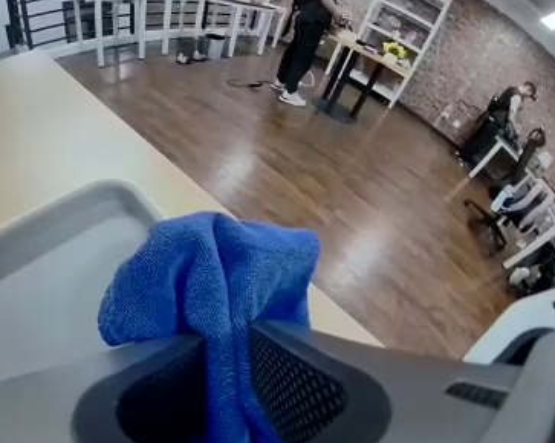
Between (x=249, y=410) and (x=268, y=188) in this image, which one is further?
(x=268, y=188)

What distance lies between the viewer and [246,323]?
0.10m

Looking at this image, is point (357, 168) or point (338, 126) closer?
point (357, 168)

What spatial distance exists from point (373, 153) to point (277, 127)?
1005 mm

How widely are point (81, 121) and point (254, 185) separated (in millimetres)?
1174

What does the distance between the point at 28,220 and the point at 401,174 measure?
251.7 centimetres

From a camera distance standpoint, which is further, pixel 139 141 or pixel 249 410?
pixel 139 141

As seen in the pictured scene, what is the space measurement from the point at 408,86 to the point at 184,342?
4.76m

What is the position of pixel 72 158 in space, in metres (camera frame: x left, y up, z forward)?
(0.190, 0.060, 0.158)

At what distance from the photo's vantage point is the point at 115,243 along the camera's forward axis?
123 mm

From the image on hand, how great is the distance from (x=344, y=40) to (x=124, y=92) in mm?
2042

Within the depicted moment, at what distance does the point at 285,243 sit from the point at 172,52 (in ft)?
10.85

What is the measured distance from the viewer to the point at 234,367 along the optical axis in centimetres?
9.5

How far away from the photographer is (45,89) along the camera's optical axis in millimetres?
196

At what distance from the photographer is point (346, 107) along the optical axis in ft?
9.00

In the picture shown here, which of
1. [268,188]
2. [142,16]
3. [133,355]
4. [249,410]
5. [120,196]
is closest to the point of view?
[133,355]

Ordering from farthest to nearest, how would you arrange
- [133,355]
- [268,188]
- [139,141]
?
[268,188] > [139,141] > [133,355]

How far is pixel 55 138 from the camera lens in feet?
0.53

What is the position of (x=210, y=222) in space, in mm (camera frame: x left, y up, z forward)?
(33, 0, 110)

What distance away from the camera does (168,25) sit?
2078 millimetres

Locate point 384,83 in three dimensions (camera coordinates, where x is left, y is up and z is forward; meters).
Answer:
(-1.904, 2.278, 3.530)

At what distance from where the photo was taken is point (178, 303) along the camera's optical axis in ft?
0.31

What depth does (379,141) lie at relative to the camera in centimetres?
246.9
